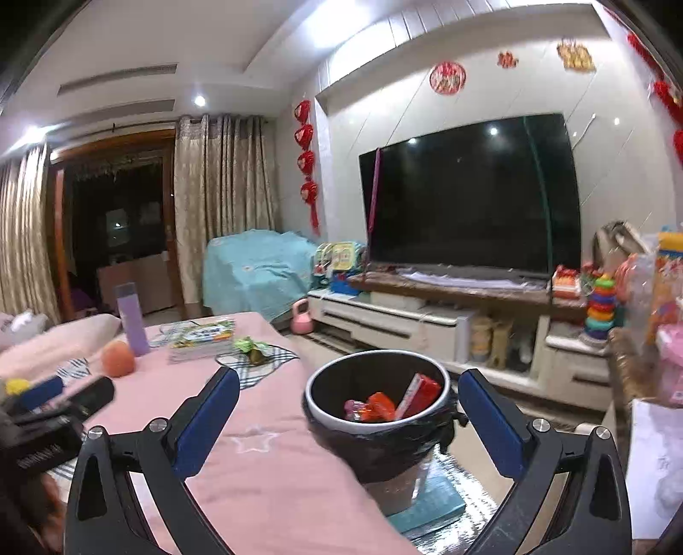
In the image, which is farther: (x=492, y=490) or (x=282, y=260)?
(x=282, y=260)

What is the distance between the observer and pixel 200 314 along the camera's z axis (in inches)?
92.57

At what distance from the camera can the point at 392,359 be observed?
0.441 m

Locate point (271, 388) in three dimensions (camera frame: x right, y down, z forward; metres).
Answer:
(-0.123, 0.157, 0.400)

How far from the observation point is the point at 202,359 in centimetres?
51.4

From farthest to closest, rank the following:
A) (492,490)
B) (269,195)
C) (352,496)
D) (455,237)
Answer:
(269,195) → (455,237) → (492,490) → (352,496)

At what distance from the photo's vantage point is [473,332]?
1049 mm

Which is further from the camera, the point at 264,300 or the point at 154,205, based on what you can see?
the point at 154,205

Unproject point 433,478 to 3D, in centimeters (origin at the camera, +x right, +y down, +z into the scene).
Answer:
(16.1, 34.4, 38.1)

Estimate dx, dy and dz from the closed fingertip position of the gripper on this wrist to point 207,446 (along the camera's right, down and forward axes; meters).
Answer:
(-0.051, 0.018, -0.056)

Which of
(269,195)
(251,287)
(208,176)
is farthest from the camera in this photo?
(269,195)

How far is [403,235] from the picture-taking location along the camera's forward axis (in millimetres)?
1422

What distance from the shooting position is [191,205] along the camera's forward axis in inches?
84.67

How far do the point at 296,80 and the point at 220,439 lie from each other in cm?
278.4

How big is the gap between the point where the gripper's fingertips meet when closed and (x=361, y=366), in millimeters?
330

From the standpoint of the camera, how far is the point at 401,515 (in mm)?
318

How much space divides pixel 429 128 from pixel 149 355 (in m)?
1.707

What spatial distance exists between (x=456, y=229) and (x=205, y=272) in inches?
85.81

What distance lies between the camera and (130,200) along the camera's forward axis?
2568mm

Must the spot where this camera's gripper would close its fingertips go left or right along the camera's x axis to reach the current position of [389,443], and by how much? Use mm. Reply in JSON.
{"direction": "right", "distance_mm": 45}

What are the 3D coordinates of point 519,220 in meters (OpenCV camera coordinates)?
(0.732, -0.306, 0.908)

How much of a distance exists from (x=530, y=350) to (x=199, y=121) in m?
3.316

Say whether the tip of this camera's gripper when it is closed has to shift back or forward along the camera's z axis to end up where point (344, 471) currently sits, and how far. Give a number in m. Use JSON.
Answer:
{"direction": "forward", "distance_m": 0.104}

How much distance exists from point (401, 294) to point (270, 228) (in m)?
1.985

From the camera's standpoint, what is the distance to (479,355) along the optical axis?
1042 millimetres

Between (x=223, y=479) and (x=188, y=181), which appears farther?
(x=188, y=181)

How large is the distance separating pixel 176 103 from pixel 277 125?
121.1cm
